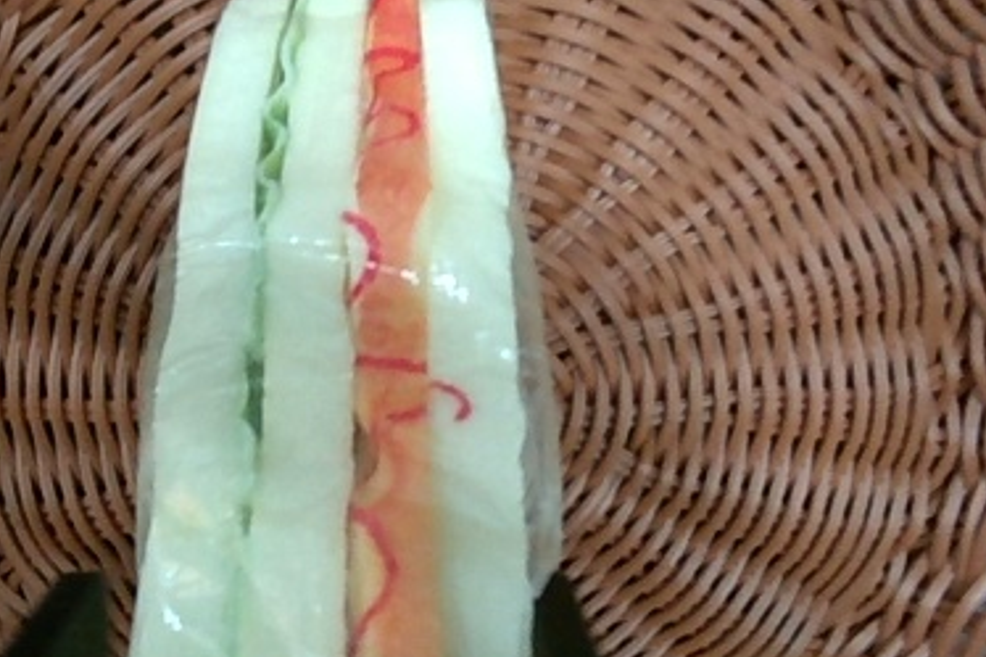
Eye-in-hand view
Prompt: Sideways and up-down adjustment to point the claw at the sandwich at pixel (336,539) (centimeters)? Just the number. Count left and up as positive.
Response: [+0, +3]

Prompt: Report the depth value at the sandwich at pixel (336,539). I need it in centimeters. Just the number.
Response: 12

